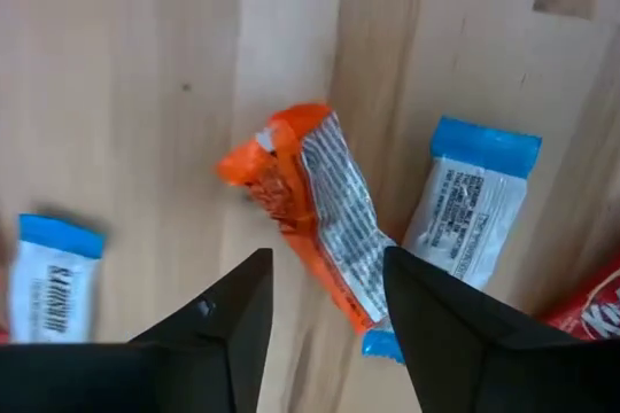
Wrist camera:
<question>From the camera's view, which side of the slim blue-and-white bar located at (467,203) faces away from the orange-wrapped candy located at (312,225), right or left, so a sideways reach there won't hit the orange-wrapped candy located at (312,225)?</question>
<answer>right</answer>
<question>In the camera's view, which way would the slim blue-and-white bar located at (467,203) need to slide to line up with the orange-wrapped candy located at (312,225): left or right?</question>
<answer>left</answer>
